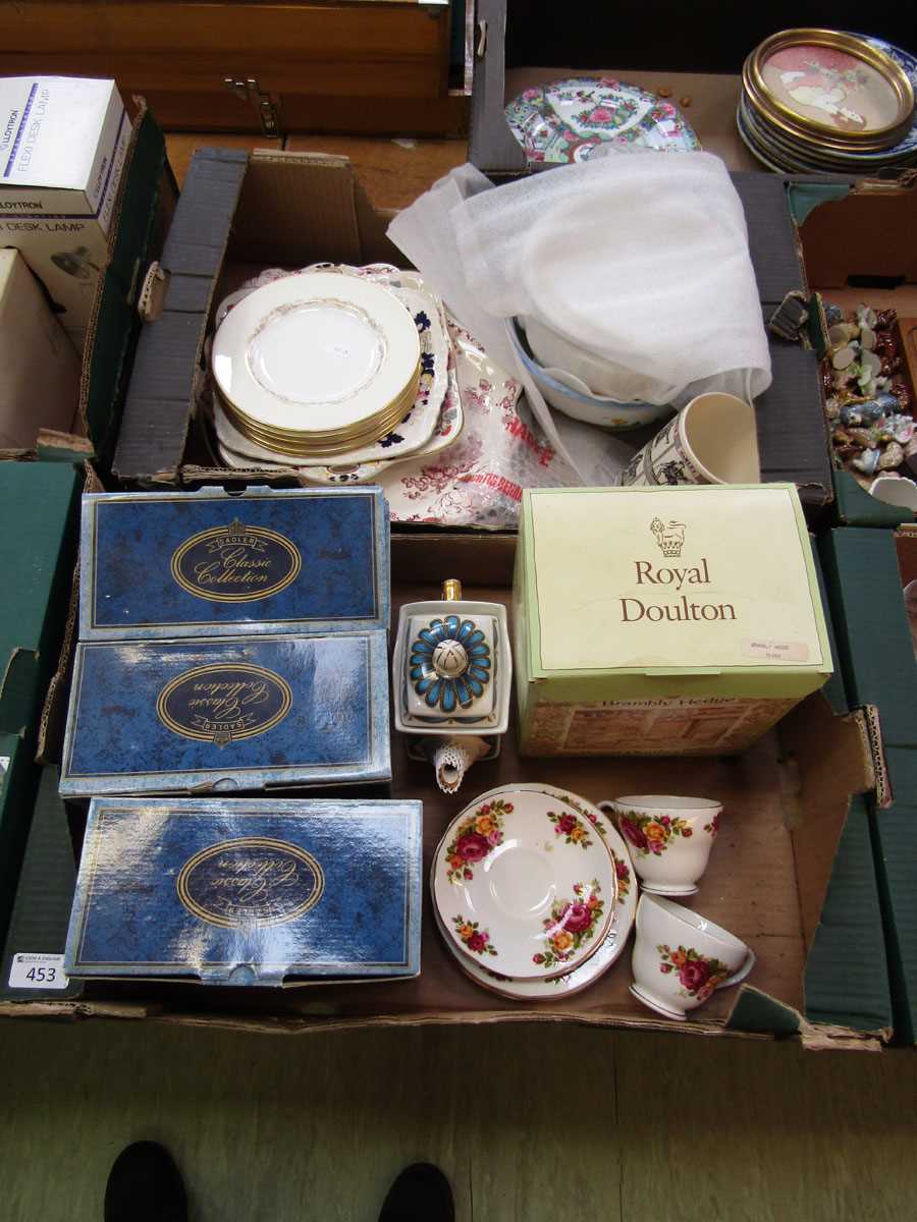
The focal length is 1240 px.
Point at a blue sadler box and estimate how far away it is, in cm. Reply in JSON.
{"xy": [247, 891], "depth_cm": 83.7}
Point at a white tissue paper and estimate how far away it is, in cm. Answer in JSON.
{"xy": [601, 270], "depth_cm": 105.8}
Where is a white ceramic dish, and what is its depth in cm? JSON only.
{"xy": [397, 436], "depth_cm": 105.0}
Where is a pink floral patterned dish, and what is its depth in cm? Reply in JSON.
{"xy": [610, 939], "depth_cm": 98.6}
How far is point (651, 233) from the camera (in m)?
1.067
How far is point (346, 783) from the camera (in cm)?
86.7
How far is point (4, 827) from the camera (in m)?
0.898
